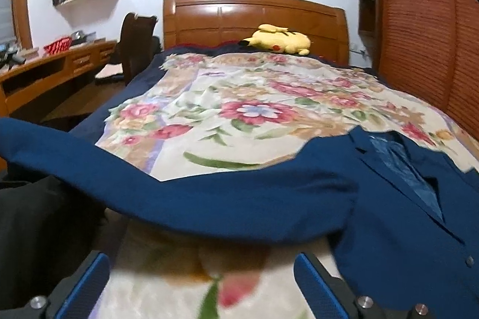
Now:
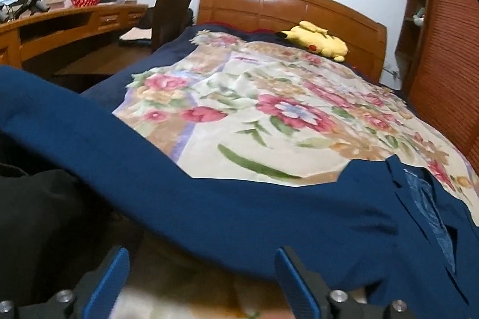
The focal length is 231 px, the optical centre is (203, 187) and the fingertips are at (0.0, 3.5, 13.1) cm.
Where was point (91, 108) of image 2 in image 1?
[78, 142]
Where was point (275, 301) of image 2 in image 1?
[237, 263]
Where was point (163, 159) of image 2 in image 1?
[138, 173]
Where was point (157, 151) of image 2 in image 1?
[133, 167]
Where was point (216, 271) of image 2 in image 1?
[183, 247]
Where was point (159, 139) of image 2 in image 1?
[134, 158]
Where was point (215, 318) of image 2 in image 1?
[185, 284]
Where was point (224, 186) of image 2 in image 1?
[187, 182]
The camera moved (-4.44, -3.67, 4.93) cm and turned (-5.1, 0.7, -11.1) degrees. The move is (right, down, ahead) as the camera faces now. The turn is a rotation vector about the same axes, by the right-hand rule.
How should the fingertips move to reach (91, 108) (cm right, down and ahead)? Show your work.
Match in image 1: (78, 142)
Lens distortion: too large to triangulate
Depth ≈ 14.5 cm
Right of the camera ≈ -8.0 cm
Down from the camera ≈ -5.7 cm
Offset = (right, down, depth) - fingertips = (-8.0, -5.7, 14.5) - (0.0, 3.5, 13.1) = (-8.0, -9.2, 1.4) cm
Between the fingers? no
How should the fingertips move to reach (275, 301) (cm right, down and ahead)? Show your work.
Match in image 1: (237, 263)
Lens distortion: too large to triangulate
Depth ≈ 17.5 cm
Right of the camera ≈ 6.2 cm
Down from the camera ≈ 9.8 cm
Offset = (right, down, depth) - fingertips = (6.2, 9.8, 17.5) - (0.0, 3.5, 13.1) = (6.2, 6.3, 4.4) cm
Between the fingers? no
